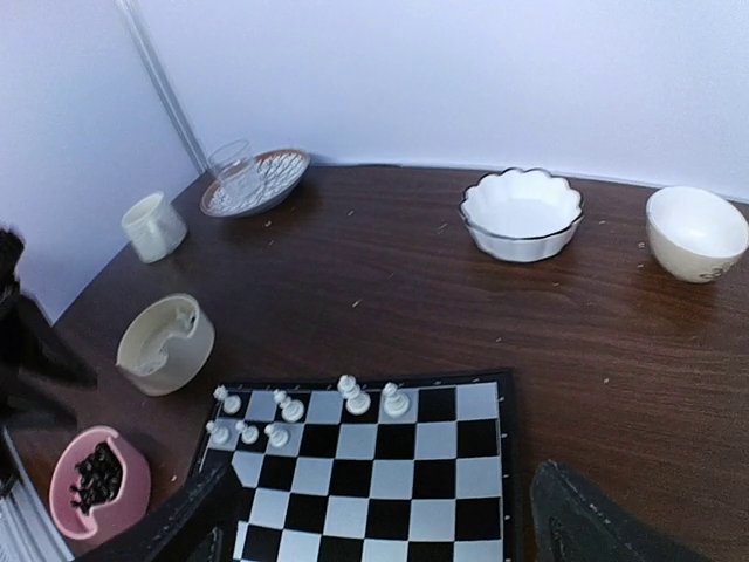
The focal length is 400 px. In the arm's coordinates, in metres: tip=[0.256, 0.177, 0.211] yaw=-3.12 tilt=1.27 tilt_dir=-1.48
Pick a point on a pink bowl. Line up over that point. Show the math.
Pink bowl: at (110, 518)
Where the gripper would land: below the picture
Error right in the picture ≈ -0.294 m
Error up in the picture ≈ 0.016 m
Picture right, in the arm's axes = (cos(yaw), sin(yaw)) = (cos(-3.12), sin(-3.12)) = (-1.000, -0.022)
Picture up, in the arm's axes = (-sin(yaw), cos(yaw)) = (0.022, -1.000)
Move = error right * picture right + error up * picture up = -0.294 * (-1.000, -0.022) + 0.016 * (0.022, -1.000) = (0.294, -0.010) m
Target = tip + move = (0.256, 0.177) + (0.294, -0.010) = (0.550, 0.167) m
Distance to move = sqrt(0.294^2 + (-0.010)^2) = 0.294 m
Already lined up (within 0.02 m)? 0.294 >= 0.02, so no
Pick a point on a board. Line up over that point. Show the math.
Board: at (370, 486)
Where the gripper would land: below the picture
Error right in the picture ≈ -0.058 m
Error up in the picture ≈ 0.065 m
Picture right, in the arm's axes = (cos(yaw), sin(yaw)) = (cos(-3.12), sin(-3.12)) = (-1.000, -0.022)
Picture up, in the arm's axes = (-sin(yaw), cos(yaw)) = (0.022, -1.000)
Move = error right * picture right + error up * picture up = -0.058 * (-1.000, -0.022) + 0.065 * (0.022, -1.000) = (0.059, -0.064) m
Target = tip + move = (0.256, 0.177) + (0.059, -0.064) = (0.315, 0.113) m
Distance to move = sqrt(0.059^2 + (-0.064)^2) = 0.087 m
Already lined up (within 0.02 m)? 0.087 >= 0.02, so no
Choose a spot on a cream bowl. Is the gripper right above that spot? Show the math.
Cream bowl: at (698, 233)
Where the gripper would land: below the picture
Error right in the picture ≈ 0.316 m
Error up in the picture ≈ 0.251 m
Picture right, in the arm's axes = (cos(yaw), sin(yaw)) = (cos(-3.12), sin(-3.12)) = (-1.000, -0.022)
Picture up, in the arm's axes = (-sin(yaw), cos(yaw)) = (0.022, -1.000)
Move = error right * picture right + error up * picture up = 0.316 * (-1.000, -0.022) + 0.251 * (0.022, -1.000) = (-0.310, -0.258) m
Target = tip + move = (0.256, 0.177) + (-0.310, -0.258) = (-0.054, -0.081) m
Distance to move = sqrt((-0.310)^2 + (-0.258)^2) = 0.403 m
Lined up (within 0.02 m)? 0.403 >= 0.02, so no
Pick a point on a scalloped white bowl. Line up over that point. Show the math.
Scalloped white bowl: at (521, 216)
Where the gripper would land: below the picture
Error right in the picture ≈ 0.129 m
Error up in the picture ≈ 0.355 m
Picture right, in the arm's axes = (cos(yaw), sin(yaw)) = (cos(-3.12), sin(-3.12)) = (-1.000, -0.022)
Picture up, in the arm's axes = (-sin(yaw), cos(yaw)) = (0.022, -1.000)
Move = error right * picture right + error up * picture up = 0.129 * (-1.000, -0.022) + 0.355 * (0.022, -1.000) = (-0.121, -0.358) m
Target = tip + move = (0.256, 0.177) + (-0.121, -0.358) = (0.135, -0.181) m
Distance to move = sqrt((-0.121)^2 + (-0.358)^2) = 0.378 m
Already lined up (within 0.02 m)? 0.378 >= 0.02, so no
